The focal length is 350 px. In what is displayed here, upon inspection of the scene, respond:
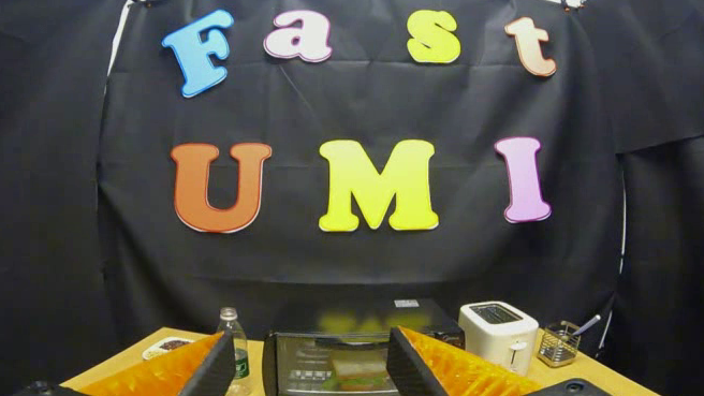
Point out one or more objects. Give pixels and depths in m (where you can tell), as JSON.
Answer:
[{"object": "electric oven", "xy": [338, 367], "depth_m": 0.491}, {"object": "white toaster", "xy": [499, 333], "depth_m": 0.523}, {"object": "small wire basket", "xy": [558, 343]}, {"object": "bottle", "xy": [240, 368]}]

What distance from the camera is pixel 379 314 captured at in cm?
58.0

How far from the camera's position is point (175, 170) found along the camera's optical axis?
898mm

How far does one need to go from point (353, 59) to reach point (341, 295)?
0.799m

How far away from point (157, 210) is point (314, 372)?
69.1cm

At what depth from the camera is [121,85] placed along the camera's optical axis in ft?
2.830

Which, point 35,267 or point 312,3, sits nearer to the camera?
point 35,267

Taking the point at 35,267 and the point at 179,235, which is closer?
the point at 35,267

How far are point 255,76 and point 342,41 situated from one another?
312mm

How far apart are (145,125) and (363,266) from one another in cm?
79.9

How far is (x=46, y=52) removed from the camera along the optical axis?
0.566 m

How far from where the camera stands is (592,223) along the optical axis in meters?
0.872

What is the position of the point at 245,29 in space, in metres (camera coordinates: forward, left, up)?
(0.967, 0.341, 0.634)

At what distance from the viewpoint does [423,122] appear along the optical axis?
38.61 inches

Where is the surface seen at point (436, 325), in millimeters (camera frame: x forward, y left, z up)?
(513, -141, -235)

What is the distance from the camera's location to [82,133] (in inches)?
28.82

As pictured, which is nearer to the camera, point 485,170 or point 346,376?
point 346,376

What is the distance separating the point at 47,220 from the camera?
0.625 m
